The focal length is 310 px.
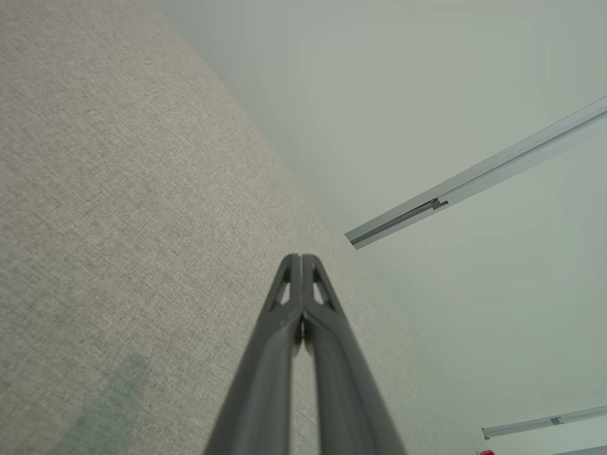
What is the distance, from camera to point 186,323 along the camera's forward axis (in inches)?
6.89

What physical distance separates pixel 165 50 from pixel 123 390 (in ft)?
0.963

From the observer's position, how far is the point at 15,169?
0.462 feet

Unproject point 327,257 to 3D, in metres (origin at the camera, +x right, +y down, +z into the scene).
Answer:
(0.026, 0.033, 0.346)

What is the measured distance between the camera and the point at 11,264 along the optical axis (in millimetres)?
125

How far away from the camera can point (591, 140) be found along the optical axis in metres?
0.471

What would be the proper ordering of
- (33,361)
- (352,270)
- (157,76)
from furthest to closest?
(352,270)
(157,76)
(33,361)

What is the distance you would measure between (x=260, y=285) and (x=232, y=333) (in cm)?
4.7

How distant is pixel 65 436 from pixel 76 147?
5.50 inches

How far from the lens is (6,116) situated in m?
0.147

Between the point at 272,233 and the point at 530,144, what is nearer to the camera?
the point at 272,233

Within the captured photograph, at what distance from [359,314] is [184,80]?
0.295m

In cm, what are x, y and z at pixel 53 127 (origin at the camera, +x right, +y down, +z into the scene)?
(-13.5, -5.4, 16.4)

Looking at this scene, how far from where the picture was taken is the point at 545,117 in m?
0.465

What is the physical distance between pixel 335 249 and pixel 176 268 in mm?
223

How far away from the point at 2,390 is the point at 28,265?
0.159 ft

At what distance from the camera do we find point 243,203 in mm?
267

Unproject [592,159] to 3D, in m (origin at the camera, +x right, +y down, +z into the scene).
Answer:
(0.472, -0.111, 0.486)

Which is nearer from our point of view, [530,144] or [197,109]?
[197,109]

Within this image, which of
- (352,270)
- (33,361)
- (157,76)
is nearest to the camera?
(33,361)

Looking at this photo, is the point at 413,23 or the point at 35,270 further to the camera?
the point at 413,23

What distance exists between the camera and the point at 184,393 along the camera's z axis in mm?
158

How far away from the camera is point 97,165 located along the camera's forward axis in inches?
6.87
